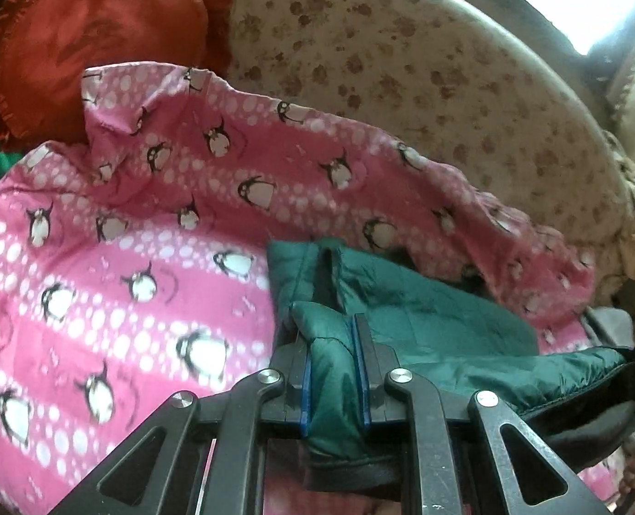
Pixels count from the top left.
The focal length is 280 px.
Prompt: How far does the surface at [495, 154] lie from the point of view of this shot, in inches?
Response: That's 15.6 in.

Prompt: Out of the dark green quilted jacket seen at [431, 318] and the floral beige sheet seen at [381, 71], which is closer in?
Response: The dark green quilted jacket, by the look of it.

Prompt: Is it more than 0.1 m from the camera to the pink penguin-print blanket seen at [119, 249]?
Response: yes

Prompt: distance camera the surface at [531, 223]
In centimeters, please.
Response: It's 45.4 cm away.

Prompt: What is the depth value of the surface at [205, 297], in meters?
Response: The surface at [205, 297] sits about 0.296 m away.

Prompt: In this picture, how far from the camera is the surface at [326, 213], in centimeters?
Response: 40.6 cm, roughly.

